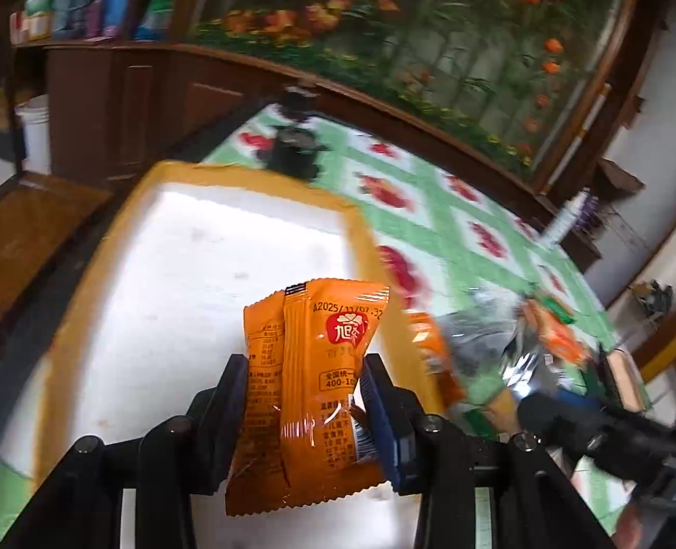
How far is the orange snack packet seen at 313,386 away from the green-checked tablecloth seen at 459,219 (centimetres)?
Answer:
Roughly 48.6 centimetres in a straight line.
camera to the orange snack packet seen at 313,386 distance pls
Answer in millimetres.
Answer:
The orange snack packet seen at 313,386 sits about 103 millimetres away.
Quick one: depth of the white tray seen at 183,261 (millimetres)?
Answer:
Its depth is about 212 millimetres.
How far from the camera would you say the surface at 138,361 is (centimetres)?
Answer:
I'd estimate 15.0 centimetres.
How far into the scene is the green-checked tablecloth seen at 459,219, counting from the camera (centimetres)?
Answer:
About 51.7 centimetres.
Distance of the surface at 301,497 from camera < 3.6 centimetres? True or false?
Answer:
false
